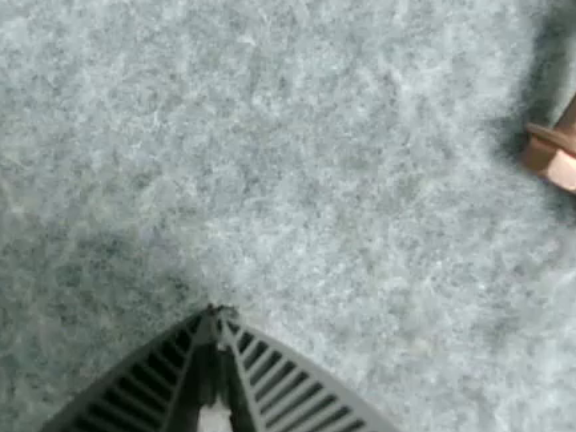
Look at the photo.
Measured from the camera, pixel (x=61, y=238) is 128 mm away.
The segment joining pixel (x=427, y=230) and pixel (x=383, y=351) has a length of 28 mm.
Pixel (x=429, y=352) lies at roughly 130 mm from the camera.
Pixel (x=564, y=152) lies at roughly 134 mm from the camera.
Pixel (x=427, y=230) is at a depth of 132 mm.
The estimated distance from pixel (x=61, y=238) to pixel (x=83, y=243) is 5 mm.
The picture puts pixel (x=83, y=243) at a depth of 128 mm.
